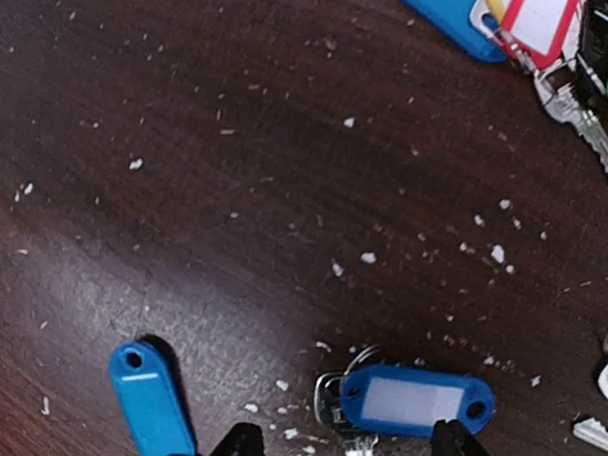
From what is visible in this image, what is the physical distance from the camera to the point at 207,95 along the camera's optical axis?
137 millimetres

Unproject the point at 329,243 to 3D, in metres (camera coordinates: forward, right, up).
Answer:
(0.131, 0.008, -0.005)

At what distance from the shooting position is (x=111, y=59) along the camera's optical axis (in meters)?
0.14

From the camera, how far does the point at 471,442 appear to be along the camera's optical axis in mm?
77

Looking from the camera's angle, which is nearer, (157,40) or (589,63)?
(589,63)

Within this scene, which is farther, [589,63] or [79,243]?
[79,243]

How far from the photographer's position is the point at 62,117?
0.475ft

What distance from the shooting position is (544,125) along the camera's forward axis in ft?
0.40

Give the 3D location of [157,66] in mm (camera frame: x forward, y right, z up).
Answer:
(140, -52, 56)

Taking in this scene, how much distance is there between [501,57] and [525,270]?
0.07 metres

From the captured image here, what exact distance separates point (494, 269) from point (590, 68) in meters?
0.07

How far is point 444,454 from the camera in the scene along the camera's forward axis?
8.6 cm

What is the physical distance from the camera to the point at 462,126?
12.7 cm

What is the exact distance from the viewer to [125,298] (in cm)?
13.9

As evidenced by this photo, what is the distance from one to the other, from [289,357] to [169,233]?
0.06 meters

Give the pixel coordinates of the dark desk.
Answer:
(181,98)

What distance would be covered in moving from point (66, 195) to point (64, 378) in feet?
0.22
